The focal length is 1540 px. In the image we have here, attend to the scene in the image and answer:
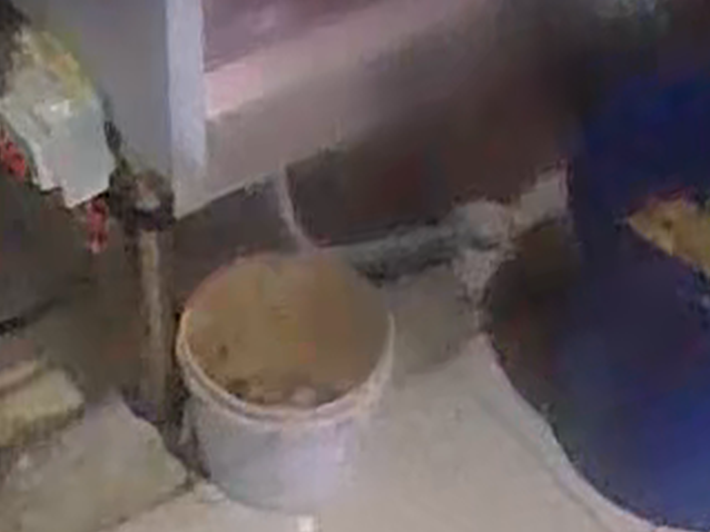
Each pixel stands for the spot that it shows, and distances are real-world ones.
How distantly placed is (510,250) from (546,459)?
0.225 m

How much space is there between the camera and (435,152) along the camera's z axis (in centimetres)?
149.1

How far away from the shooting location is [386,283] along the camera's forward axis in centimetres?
162.0

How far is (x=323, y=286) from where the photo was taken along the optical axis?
1585 mm

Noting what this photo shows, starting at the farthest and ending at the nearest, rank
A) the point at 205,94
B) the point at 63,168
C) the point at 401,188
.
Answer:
the point at 401,188 → the point at 63,168 → the point at 205,94

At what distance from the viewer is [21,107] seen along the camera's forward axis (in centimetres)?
125.1

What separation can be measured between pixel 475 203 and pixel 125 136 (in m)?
0.481

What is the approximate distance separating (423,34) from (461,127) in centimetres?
18.7

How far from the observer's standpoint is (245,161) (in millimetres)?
1249

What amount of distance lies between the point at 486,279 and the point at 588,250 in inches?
5.24

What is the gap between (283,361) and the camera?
1.665 meters

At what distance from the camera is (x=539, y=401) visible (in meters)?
1.546

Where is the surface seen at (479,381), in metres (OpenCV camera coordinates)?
(0.123, 0.115, 1.545)

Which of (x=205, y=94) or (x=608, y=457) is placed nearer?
(x=205, y=94)

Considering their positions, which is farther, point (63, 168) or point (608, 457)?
point (608, 457)

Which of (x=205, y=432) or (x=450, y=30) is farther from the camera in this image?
(x=205, y=432)

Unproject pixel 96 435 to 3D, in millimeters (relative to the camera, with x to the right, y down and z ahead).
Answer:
(-266, 174, 1580)

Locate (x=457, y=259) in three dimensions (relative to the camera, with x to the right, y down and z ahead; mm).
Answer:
(107, -7, 1631)

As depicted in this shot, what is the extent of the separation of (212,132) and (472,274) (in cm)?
51.0

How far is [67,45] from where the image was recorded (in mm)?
1206

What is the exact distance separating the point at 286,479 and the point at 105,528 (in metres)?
0.191

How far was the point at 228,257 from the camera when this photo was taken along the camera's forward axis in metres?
1.514

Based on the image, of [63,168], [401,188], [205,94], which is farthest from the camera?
[401,188]
